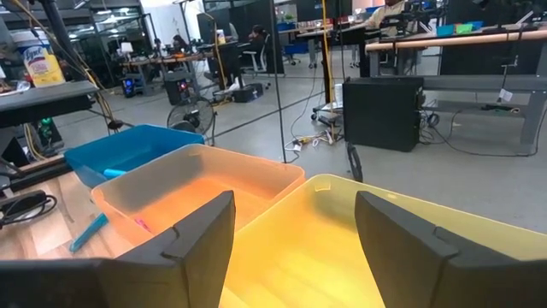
**Question:** Tell me the sideways distance I'd have to cover to line up with the translucent yellow plastic tray seen at (299, 266). Give it in cm.
**Answer:** Right: 2.0 centimeters

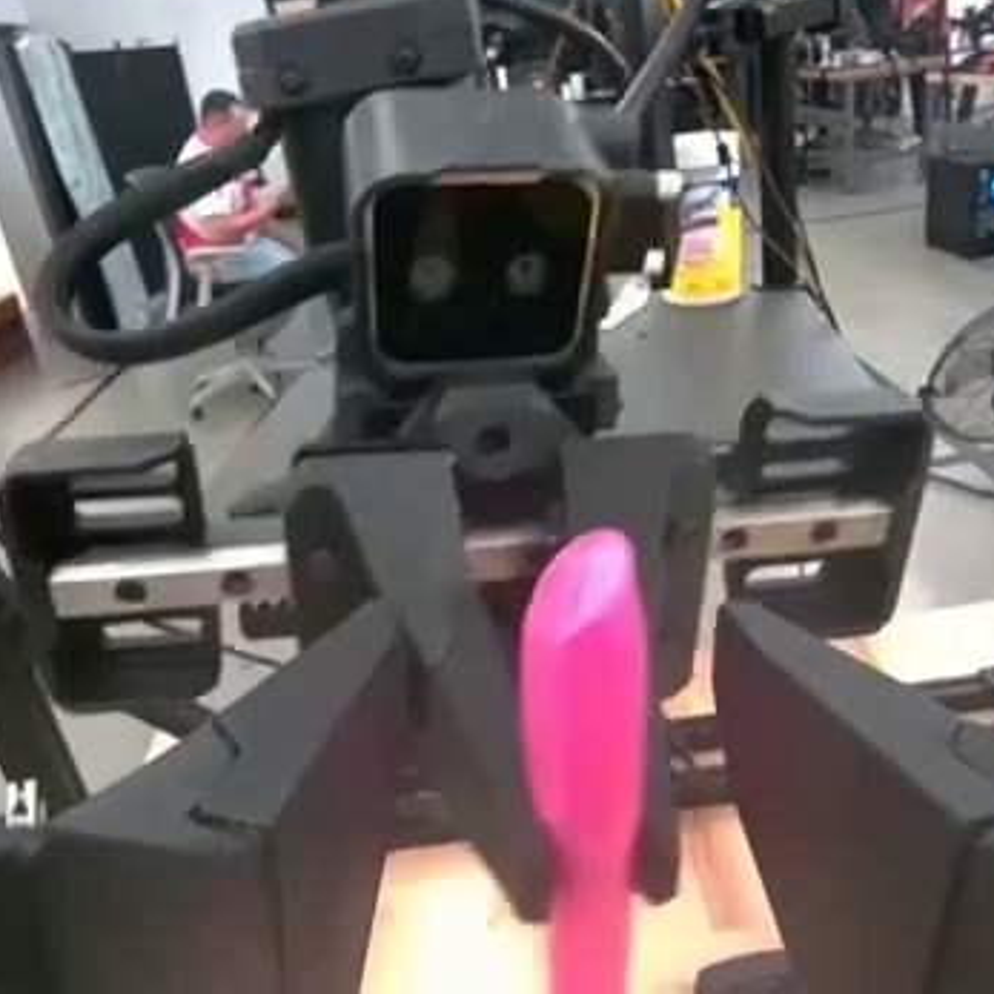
**Question:** Tell me the sideways distance I'd have to cover to line up with the pink marker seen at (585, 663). Give it in cm.
**Answer:** Right: 0.2 centimeters

